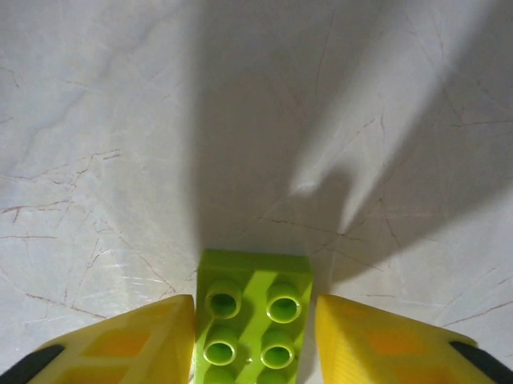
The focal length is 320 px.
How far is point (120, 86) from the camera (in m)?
0.078
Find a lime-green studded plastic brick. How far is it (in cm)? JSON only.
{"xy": [254, 276], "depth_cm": 8.6}
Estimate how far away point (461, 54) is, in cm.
7.6
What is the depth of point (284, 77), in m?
0.077
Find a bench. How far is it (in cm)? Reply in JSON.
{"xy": [105, 144], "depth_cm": 8.2}
